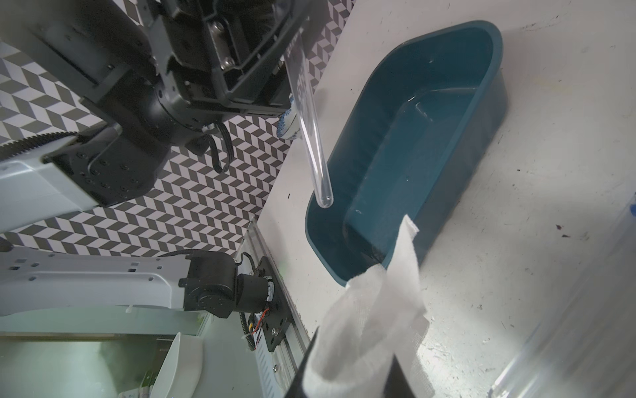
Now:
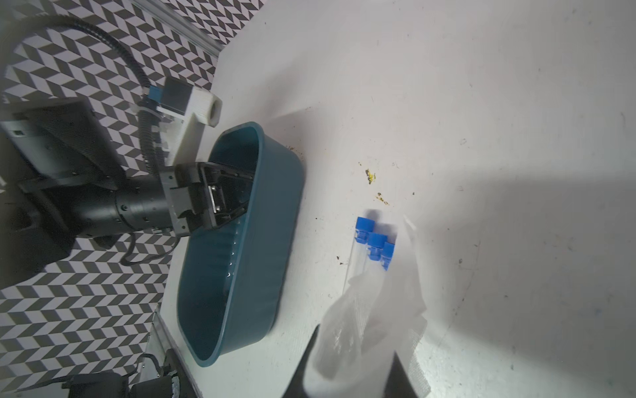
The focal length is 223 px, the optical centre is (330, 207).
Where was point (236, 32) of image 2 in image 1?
out of view
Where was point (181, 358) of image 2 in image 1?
[274, 267]
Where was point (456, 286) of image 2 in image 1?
out of view
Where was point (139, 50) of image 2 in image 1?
out of view
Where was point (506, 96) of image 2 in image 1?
out of view
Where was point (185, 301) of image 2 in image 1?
[311, 218]
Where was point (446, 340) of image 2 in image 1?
out of view
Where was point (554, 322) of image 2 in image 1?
out of view
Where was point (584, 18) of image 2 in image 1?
out of view
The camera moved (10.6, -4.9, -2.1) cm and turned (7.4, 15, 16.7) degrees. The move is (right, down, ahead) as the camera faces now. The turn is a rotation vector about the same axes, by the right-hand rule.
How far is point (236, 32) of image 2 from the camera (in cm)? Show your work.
Same point in image 1: out of view, so can't triangulate
Depth ≈ 61.1 cm
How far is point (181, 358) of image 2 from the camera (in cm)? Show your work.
Same point in image 1: (274, 267)
Lens distortion: small, but non-square pixels can throw off triangulation
Depth ≈ 41.7 cm
